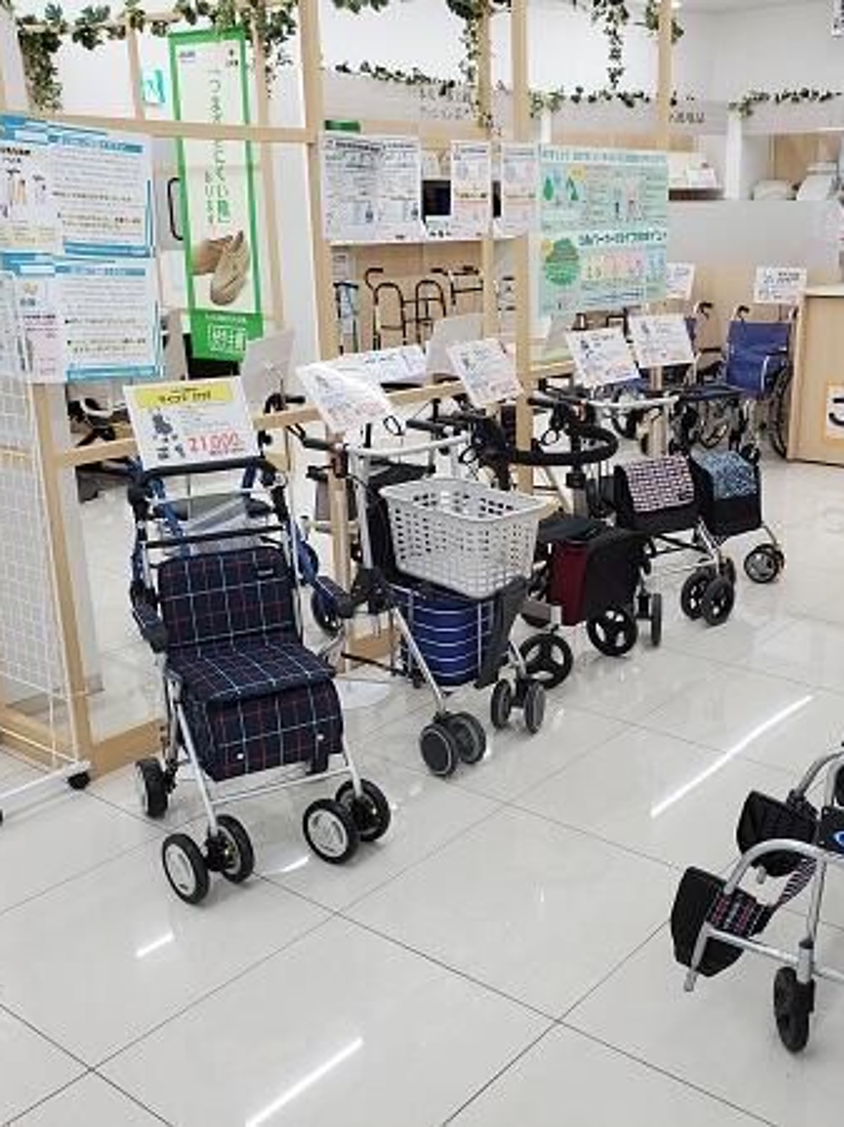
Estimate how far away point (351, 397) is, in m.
3.42
